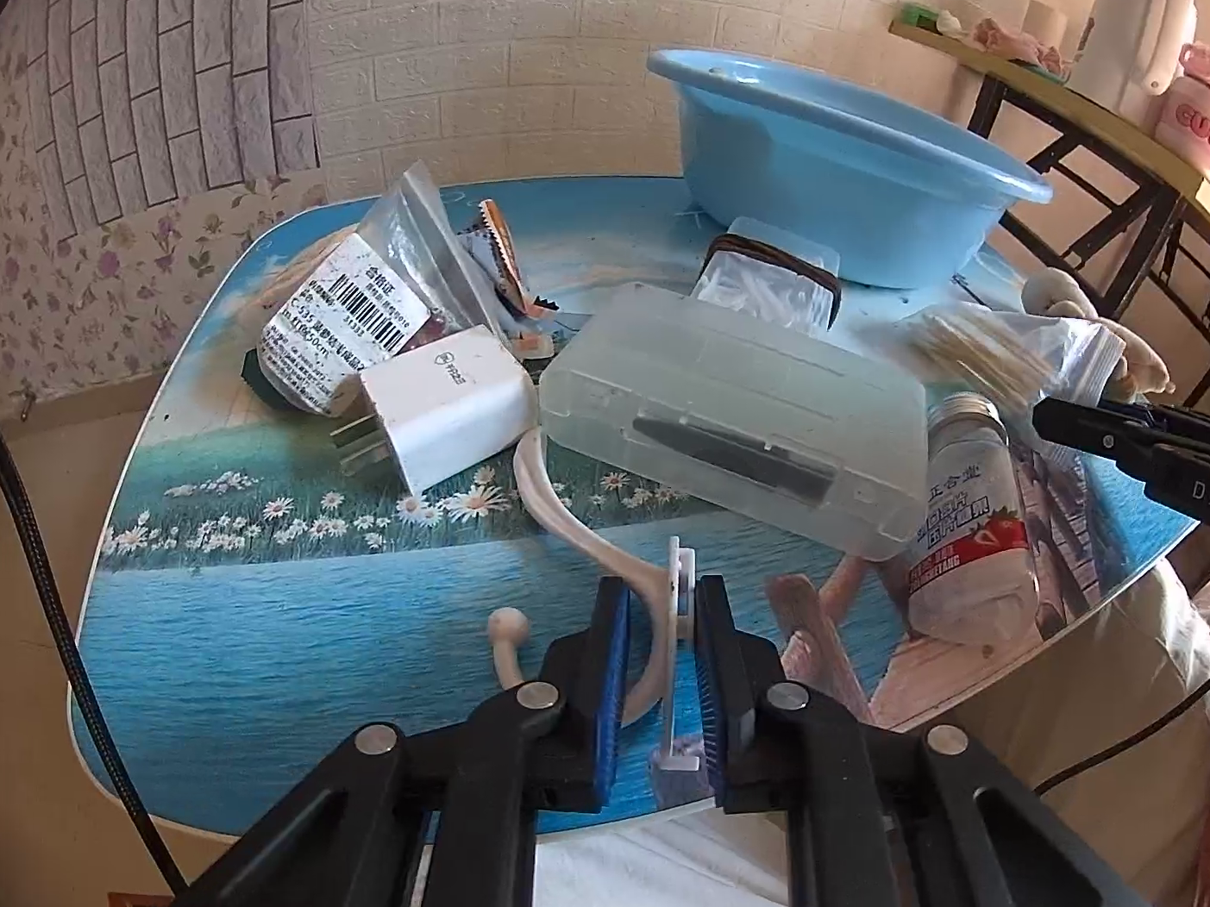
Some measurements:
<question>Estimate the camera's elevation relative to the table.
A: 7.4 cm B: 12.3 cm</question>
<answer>B</answer>
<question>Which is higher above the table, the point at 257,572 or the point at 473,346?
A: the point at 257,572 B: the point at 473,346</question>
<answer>B</answer>
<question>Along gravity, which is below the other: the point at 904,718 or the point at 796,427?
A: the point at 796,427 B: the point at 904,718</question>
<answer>B</answer>
